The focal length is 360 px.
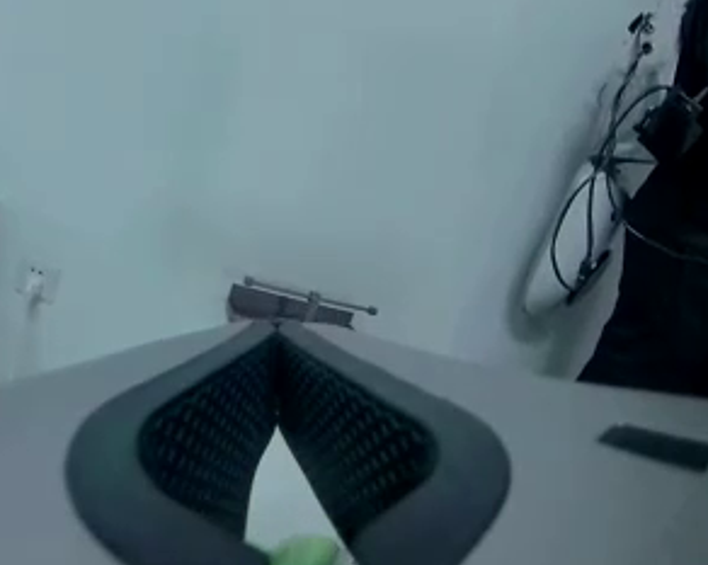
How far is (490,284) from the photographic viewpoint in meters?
0.95

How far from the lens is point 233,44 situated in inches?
19.21

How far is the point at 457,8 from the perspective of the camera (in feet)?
1.96

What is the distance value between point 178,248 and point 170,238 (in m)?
0.02

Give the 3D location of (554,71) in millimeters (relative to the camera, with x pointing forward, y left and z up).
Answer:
(753, -505, 454)

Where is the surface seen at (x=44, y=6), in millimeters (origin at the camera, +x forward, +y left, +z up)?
(334, 497, 418)

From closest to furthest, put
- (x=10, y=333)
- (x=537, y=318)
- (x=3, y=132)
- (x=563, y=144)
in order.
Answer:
(x=3, y=132), (x=10, y=333), (x=563, y=144), (x=537, y=318)

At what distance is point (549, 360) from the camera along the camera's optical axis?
1226mm

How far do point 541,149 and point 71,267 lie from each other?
1066 millimetres

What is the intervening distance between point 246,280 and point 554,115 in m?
0.80

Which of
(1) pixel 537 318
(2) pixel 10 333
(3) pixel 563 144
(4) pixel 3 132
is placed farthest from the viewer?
(1) pixel 537 318

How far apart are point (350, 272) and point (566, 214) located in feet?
1.89

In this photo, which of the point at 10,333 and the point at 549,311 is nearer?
the point at 10,333

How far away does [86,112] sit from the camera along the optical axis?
1.491ft

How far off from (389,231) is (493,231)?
0.28 meters

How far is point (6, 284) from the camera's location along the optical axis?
54.6 cm

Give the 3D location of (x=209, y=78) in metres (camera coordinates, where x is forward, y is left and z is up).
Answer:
(0.502, 0.233, 0.329)

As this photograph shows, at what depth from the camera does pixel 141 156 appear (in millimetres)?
528

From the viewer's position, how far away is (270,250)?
2.265ft

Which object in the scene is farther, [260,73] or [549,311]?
[549,311]

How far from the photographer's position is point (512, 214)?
0.88m

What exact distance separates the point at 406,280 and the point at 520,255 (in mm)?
330

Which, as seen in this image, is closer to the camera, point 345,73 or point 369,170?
point 345,73
